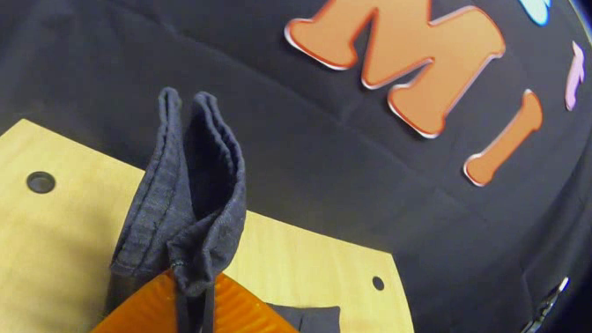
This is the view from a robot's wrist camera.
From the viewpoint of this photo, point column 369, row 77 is 49.8 cm away.
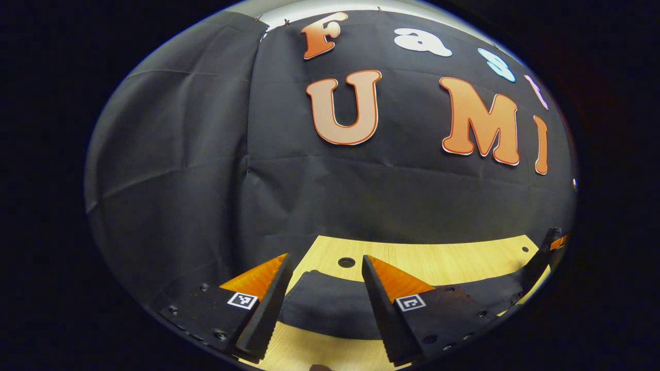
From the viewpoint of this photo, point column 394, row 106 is 41.7 cm away.
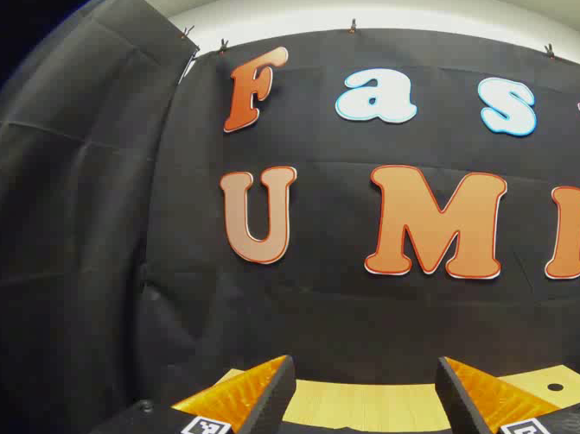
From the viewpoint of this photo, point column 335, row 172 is 80.0 cm away.
